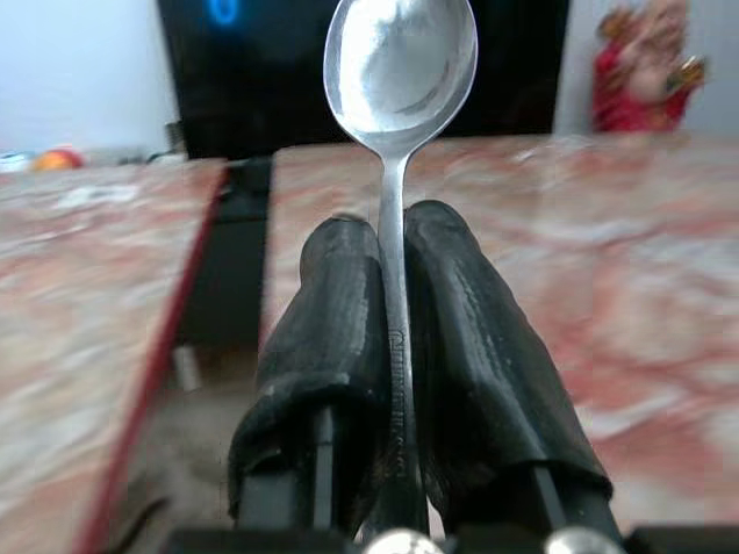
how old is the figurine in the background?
Can't tell the figurine's age from a photo.

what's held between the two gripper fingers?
A metal spoon.

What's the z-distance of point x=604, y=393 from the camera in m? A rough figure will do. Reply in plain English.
Judging by eye, point x=604, y=393 is 0.23 metres from the camera.

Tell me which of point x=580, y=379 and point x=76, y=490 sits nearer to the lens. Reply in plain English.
Between point x=580, y=379 and point x=76, y=490, the one more in the foreground is point x=76, y=490.

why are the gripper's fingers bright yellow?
They aren't yellow, the gripper's fingers are black.

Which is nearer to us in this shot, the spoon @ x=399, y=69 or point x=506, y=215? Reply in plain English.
Depth-wise, of the spoon @ x=399, y=69 and point x=506, y=215, the nearer is the spoon @ x=399, y=69.

